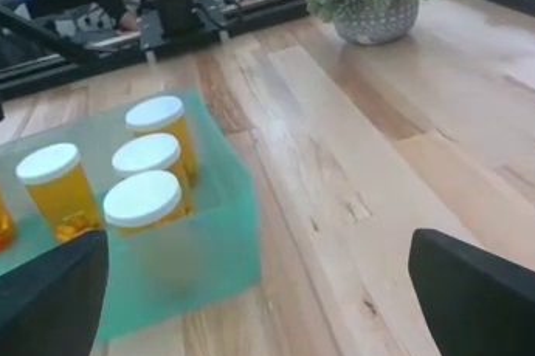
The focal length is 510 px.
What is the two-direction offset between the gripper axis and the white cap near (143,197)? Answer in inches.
1.9 left, then 2.3 down
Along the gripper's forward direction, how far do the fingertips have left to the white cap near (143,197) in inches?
6.1
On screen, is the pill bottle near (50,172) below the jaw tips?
no
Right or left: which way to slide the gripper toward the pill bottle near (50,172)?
left
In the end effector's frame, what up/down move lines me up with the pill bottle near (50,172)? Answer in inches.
2.6 down
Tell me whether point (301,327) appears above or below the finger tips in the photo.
below
